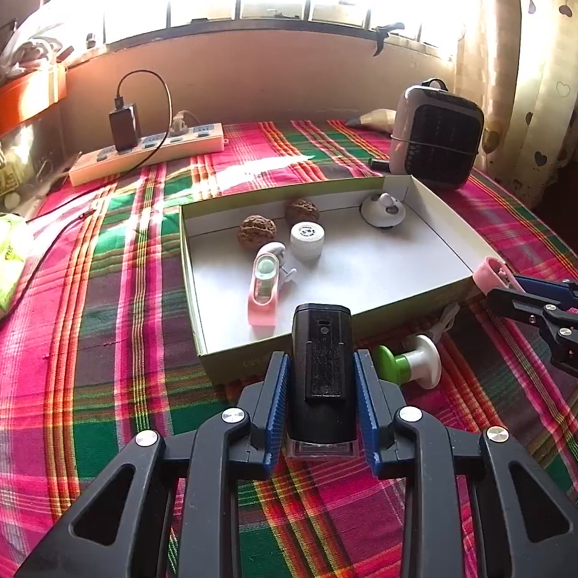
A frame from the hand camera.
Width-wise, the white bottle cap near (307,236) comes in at 26 millimetres.
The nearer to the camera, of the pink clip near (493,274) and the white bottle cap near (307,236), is the pink clip.
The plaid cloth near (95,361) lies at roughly 152 millimetres from the camera.
